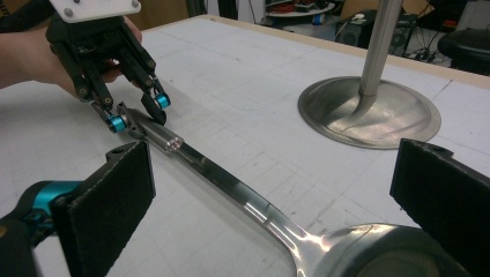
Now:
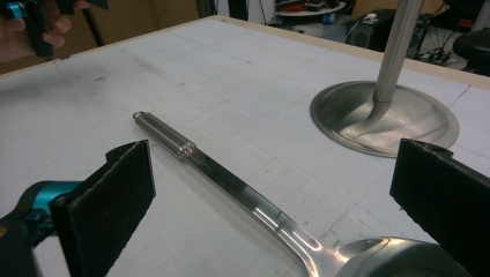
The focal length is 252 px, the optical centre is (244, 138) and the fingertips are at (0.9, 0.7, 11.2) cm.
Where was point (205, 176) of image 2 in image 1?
[193, 170]
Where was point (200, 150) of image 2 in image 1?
[188, 145]
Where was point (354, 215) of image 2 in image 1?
[340, 204]
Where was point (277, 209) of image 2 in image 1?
[266, 201]
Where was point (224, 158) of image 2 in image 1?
[213, 152]
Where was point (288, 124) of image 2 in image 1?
[276, 118]
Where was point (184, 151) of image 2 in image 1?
[172, 146]
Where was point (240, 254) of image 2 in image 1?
[228, 245]
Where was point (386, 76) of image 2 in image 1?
[371, 70]
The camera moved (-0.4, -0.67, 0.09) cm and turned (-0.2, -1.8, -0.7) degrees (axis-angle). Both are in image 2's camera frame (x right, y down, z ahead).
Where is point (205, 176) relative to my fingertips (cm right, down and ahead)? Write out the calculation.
Same point in image 1: (193, 170)
Lens distortion: small
With the camera's turn undone = (193, 170) rotated by (0.2, 1.8, 0.7) degrees = (201, 168)
Shift in y = 168 - 176 = -8 px, too small to triangulate
Estimated depth ≈ 21.9 cm
Right of the camera = (x - centre x) · depth / focal length = (205 - 244) · 21.9 / 252 = -3.4 cm
Down from the camera = (y - centre y) · depth / focal length = (176 - 138) · 21.9 / 252 = 3.3 cm
Offset = (right, down, depth) - fingertips = (-3.4, 3.3, 21.9) - (0.9, 0.7, 11.2) = (-4.3, 2.6, 10.7) cm
Between the fingers? no
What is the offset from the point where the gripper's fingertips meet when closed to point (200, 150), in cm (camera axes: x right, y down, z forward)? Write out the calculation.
Same point in image 1: (188, 145)
Lens distortion: small
With the camera's turn undone = (188, 145) rotated by (0.2, 1.8, 0.7) degrees = (196, 143)
Shift in y = 143 - 150 = -7 px, too small to triangulate
Estimated depth ≈ 23.6 cm
Right of the camera = (x - centre x) · depth / focal length = (200 - 244) · 23.6 / 252 = -4.1 cm
Down from the camera = (y - centre y) · depth / focal length = (150 - 138) · 23.6 / 252 = 1.1 cm
Offset = (right, down, depth) - fingertips = (-4.1, 1.1, 23.6) - (0.9, 0.7, 11.2) = (-5.0, 0.4, 12.4) cm
Between the fingers? no
